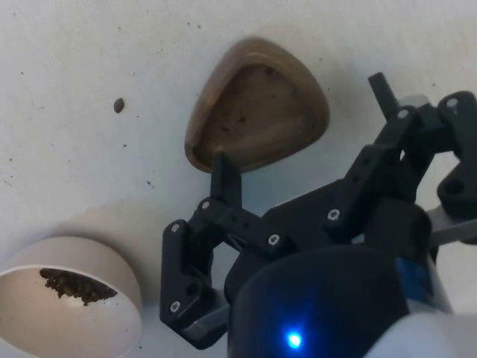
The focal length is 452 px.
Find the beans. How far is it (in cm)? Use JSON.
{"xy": [75, 284], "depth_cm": 38.0}
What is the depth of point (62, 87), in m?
0.28
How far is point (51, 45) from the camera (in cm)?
26.9
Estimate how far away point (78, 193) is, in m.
0.34
